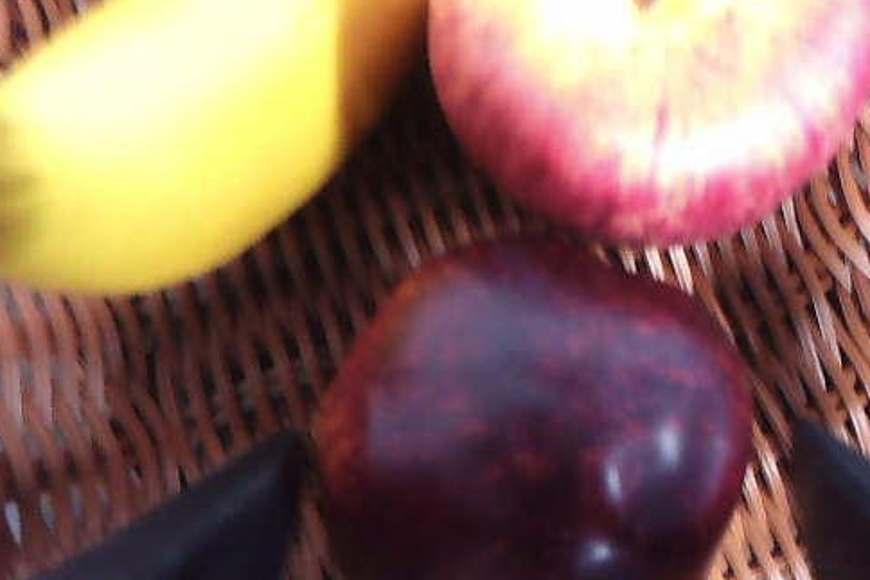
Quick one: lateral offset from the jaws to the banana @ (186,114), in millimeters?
Taken left-right from the claw, the banana @ (186,114) is located 48 millimeters left.
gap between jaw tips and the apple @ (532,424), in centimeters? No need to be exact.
Measured at the fingertips, my distance to the apple @ (532,424) is 3 centimeters.
